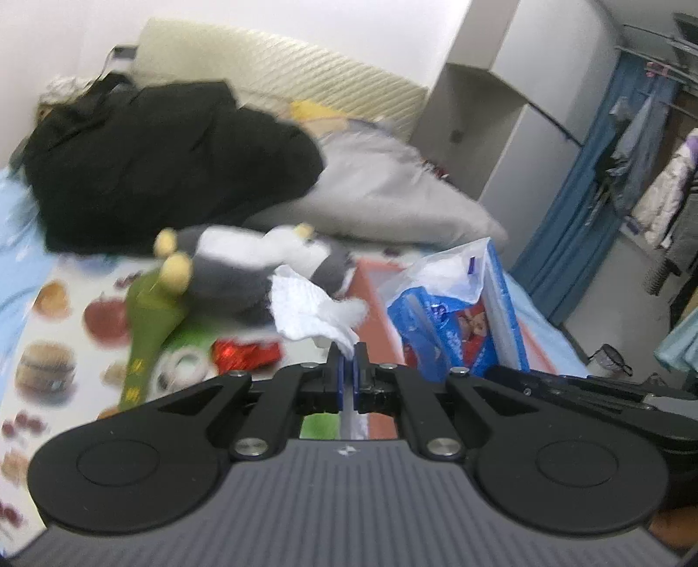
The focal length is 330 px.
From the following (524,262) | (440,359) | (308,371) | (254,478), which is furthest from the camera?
(524,262)

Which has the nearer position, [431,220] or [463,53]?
[431,220]

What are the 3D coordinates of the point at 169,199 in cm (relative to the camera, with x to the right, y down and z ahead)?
(-31.7, -13.2, 50.8)

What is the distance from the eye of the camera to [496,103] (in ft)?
5.911

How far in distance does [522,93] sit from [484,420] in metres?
2.073

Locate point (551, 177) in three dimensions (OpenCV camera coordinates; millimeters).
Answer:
(1475, -701, 1970)

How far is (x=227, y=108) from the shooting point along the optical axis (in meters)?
0.610

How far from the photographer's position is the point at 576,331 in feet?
6.635

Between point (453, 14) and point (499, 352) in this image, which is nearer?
point (499, 352)

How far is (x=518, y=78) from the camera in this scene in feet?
4.743

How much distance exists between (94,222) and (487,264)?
58.9cm

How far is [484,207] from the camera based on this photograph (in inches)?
78.77

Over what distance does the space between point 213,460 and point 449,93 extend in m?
2.339

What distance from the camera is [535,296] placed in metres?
2.220

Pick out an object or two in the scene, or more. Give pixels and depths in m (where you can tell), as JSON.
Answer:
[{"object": "red wrapper", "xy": [247, 353], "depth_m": 0.424}, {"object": "black coat", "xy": [166, 162], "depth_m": 0.514}, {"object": "crumpled white tissue", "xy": [312, 312], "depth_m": 0.142}, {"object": "long green plush", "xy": [151, 323], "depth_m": 0.366}, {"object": "white ring", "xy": [181, 367]}]

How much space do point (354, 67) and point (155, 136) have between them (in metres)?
1.569

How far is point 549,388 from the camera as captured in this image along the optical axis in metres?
0.135

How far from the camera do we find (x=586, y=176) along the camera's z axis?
1849 mm
